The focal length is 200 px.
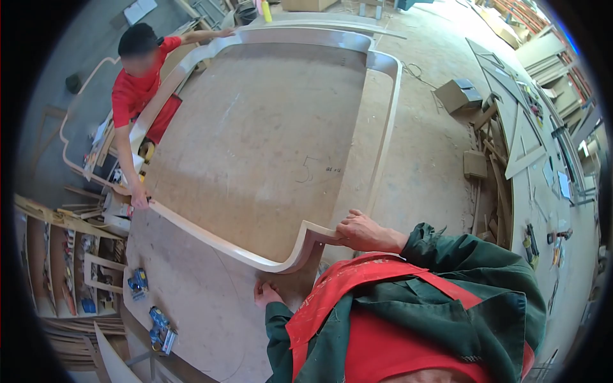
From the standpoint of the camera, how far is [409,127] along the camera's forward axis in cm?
163.3

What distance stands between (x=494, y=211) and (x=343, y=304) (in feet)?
6.432

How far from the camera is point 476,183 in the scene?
4.572ft

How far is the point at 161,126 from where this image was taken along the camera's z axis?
2.944ft

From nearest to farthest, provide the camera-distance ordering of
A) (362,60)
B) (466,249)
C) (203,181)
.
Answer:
(466,249), (203,181), (362,60)

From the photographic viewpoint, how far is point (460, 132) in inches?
62.12

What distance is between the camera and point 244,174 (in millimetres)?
714

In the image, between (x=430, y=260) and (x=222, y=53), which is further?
(x=222, y=53)

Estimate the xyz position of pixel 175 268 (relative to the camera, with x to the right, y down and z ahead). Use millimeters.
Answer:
(-577, 289, 638)

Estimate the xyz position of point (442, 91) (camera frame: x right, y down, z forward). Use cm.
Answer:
(150.5, -126.0, 166.3)

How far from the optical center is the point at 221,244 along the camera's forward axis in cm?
54.0

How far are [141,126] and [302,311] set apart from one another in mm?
1294

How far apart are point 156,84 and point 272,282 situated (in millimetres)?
1185

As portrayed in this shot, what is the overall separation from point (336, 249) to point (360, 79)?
103.6 centimetres

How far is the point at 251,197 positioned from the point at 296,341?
52.6 cm

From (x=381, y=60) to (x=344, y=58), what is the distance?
0.240m

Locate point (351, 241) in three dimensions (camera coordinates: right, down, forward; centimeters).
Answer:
(9.3, 10.4, 47.3)

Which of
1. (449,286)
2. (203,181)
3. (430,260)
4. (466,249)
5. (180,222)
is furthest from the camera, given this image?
(203,181)

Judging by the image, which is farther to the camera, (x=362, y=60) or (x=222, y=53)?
(x=222, y=53)

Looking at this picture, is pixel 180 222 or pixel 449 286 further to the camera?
pixel 180 222

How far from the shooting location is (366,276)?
322mm

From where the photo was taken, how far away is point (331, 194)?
2.219ft

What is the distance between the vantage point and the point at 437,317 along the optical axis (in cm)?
14.8
